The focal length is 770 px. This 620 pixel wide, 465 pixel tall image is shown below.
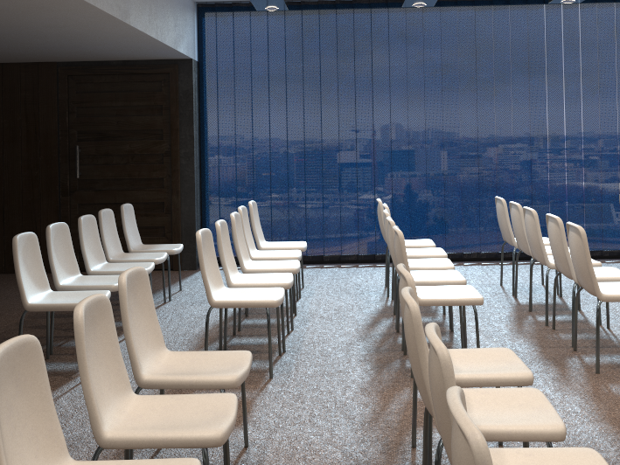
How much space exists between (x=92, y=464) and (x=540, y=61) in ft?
25.1

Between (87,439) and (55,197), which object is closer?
(87,439)

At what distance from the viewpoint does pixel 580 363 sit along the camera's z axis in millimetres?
5034

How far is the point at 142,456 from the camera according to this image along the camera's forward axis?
377cm

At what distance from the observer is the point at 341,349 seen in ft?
18.1

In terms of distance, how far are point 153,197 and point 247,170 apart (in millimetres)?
1138

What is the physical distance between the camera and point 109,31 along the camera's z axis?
6584 mm

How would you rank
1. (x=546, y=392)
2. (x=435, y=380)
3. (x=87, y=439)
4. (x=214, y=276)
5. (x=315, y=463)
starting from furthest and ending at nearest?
(x=214, y=276), (x=546, y=392), (x=87, y=439), (x=315, y=463), (x=435, y=380)

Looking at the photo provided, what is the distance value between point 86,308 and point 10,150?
6812 mm

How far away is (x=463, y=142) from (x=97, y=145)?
4284 millimetres

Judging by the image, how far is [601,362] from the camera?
16.5ft

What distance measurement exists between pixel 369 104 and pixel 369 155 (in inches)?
23.7

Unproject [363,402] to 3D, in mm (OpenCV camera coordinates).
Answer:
(299, 936, 4419)

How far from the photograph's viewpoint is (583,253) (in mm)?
4841

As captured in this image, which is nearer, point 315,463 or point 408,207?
point 315,463

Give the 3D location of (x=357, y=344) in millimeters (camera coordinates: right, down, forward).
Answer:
(340, 793, 5629)

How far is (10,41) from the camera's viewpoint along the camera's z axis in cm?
708

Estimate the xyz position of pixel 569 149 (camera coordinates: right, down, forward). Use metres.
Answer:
(3.05, -0.98, 8.88)

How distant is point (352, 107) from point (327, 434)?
560 centimetres

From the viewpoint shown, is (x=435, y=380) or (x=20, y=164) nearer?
(x=435, y=380)

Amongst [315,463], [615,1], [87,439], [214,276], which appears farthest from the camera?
[615,1]

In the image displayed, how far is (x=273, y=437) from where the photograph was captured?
3.96 meters

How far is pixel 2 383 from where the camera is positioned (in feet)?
7.36
